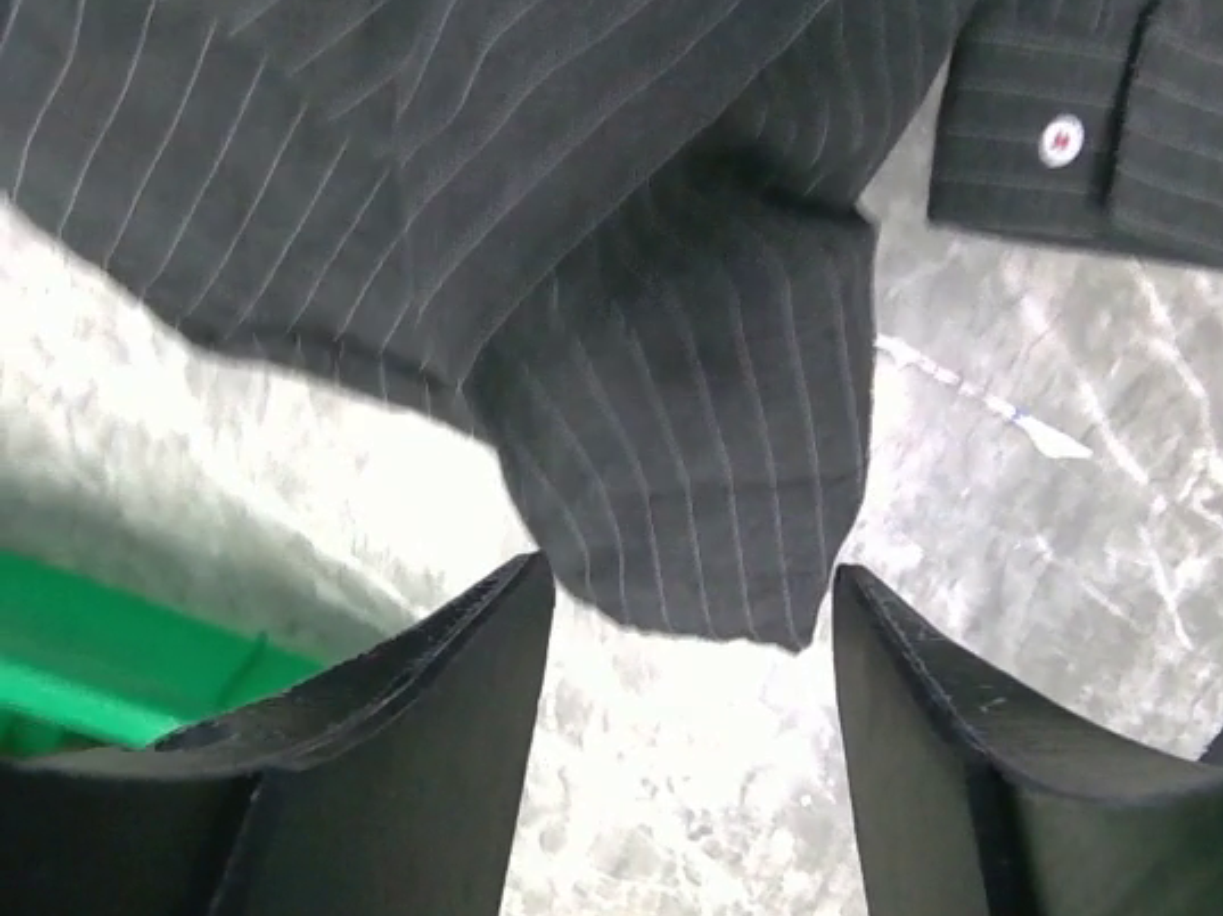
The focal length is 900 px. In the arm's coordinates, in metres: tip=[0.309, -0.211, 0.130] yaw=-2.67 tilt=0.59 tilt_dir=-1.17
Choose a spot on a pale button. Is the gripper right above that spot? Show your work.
Pale button: pixel (1055, 140)
Spot straight below the gripper: (689, 451)
Offset right in the picture ~ 0.099 m
Offset up in the picture ~ 0.079 m
Picture right, in the arm's axes = (cos(yaw), sin(yaw)) = (cos(-2.67), sin(-2.67)) = (-0.891, -0.454)
Picture up, in the arm's axes = (-sin(yaw), cos(yaw)) = (0.454, -0.891)
Move = offset right * picture right + offset up * picture up = 0.099 * (-0.891, -0.454) + 0.079 * (0.454, -0.891) = (-0.052, -0.115) m
Target = tip + move = (0.309, -0.211) + (-0.052, -0.115) = (0.257, -0.326) m
Distance to move = sqrt((-0.052)**2 + (-0.115)**2) = 0.126 m
Lined up (within 0.02 m)? 0.126 >= 0.02, so no
